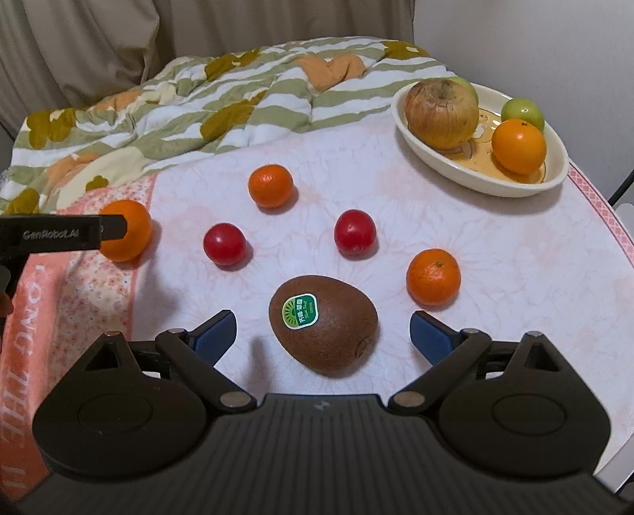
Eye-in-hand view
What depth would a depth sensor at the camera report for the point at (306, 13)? About 104.4cm from the camera.
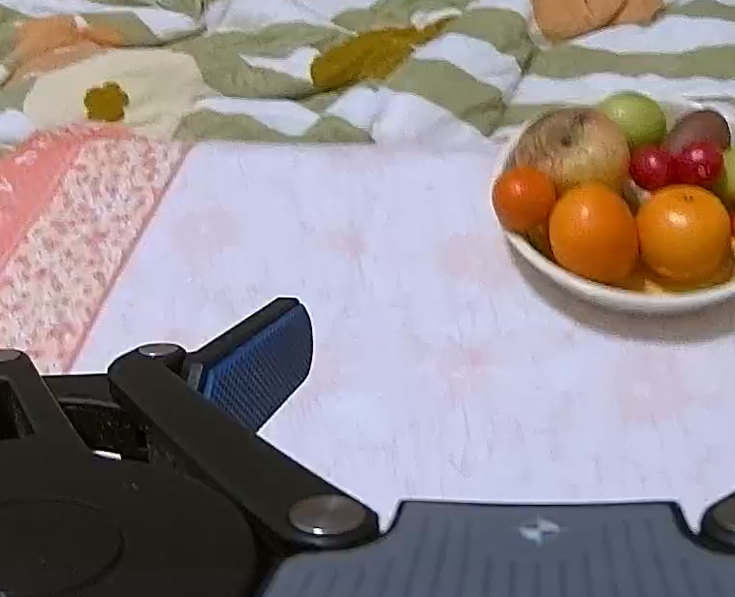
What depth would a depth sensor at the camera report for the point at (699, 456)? About 34.0cm from the camera.
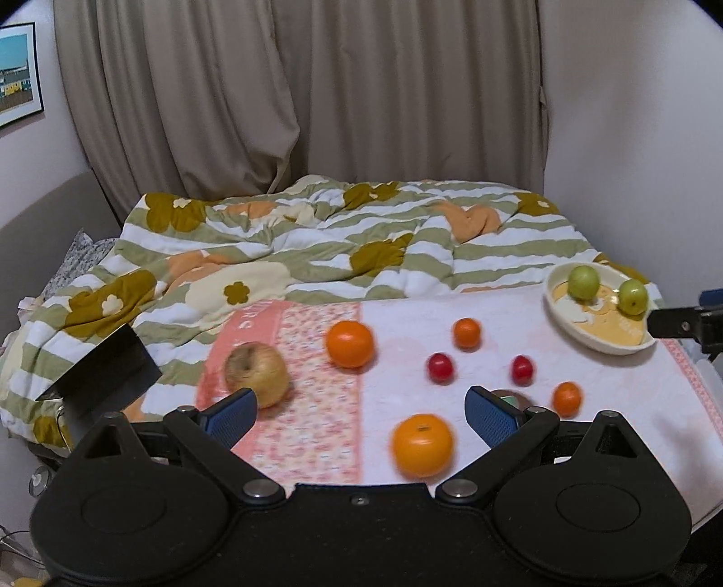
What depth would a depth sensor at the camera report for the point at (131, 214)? About 96.3cm from the camera.
